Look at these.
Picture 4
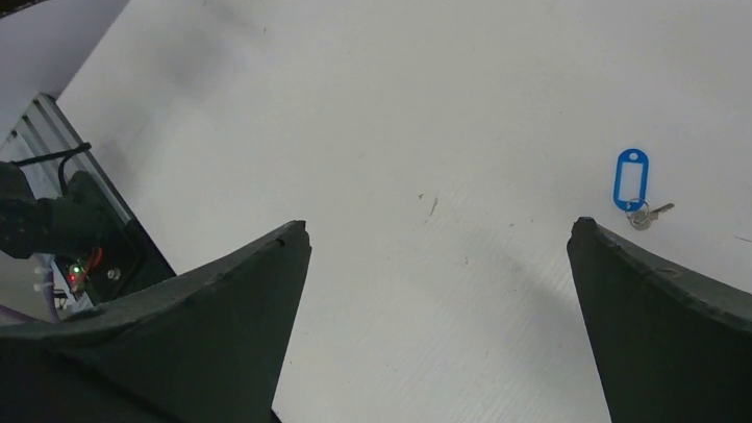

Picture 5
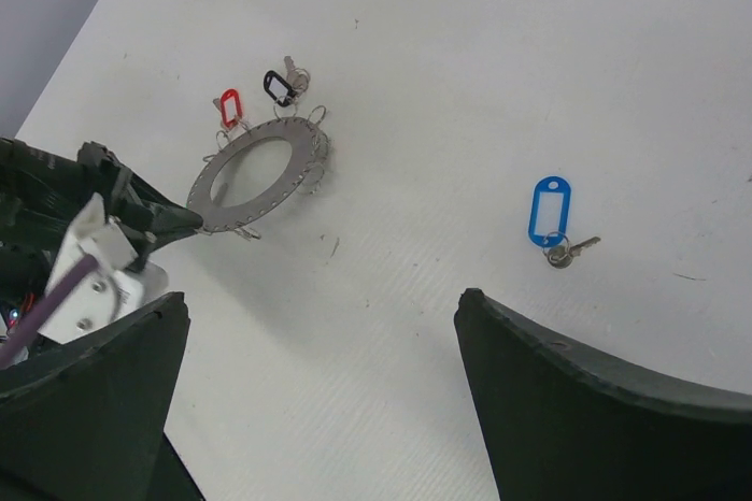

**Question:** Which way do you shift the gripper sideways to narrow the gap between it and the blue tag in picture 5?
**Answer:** right

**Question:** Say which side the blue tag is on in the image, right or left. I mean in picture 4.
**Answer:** right

